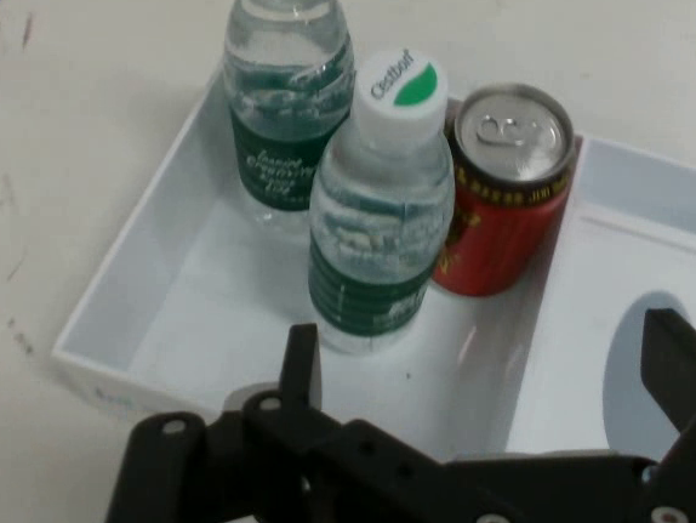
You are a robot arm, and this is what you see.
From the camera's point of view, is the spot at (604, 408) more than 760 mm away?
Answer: No.
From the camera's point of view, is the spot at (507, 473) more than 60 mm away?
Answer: Yes.
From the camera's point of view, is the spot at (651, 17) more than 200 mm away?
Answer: Yes.
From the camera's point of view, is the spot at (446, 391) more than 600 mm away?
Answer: No.
